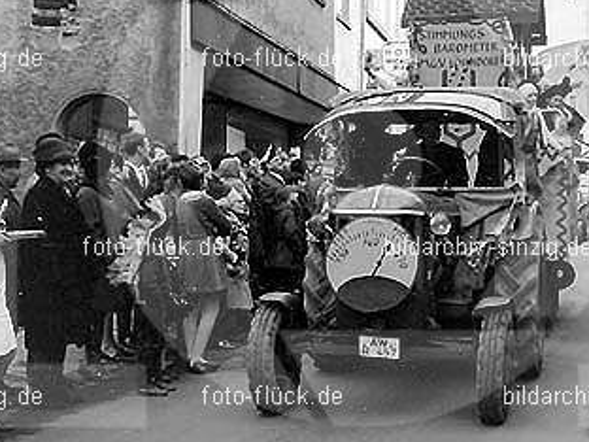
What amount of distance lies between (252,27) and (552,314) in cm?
620

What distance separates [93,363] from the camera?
29.8 feet

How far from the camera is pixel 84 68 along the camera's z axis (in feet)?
42.9

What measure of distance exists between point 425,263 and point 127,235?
2513 mm

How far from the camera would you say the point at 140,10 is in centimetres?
1306

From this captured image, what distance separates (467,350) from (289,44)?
11114mm

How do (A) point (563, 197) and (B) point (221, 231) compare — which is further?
(A) point (563, 197)

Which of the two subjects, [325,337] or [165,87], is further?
[165,87]

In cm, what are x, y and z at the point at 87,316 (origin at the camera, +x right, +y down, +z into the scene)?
(-152, 71, 849)

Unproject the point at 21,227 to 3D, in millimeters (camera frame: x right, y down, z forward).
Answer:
(-1844, 47, 7841)

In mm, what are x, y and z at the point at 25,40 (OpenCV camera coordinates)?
(-2984, -2002, 12932)

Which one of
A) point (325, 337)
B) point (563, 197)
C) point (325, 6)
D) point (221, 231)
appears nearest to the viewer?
point (325, 337)

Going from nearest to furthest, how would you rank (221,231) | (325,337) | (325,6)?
(325,337) < (221,231) < (325,6)

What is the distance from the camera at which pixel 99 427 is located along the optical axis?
24.2 ft

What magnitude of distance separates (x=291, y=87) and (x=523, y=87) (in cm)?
666

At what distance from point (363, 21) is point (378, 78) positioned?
29.8ft

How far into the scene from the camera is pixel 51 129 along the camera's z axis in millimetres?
12741

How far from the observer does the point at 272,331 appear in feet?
25.1

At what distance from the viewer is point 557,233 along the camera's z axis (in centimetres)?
1182

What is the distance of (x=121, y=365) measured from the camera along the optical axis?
9485mm

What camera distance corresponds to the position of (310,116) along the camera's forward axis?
1905 cm

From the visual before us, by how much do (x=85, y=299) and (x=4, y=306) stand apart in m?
1.45

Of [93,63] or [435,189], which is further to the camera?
[93,63]
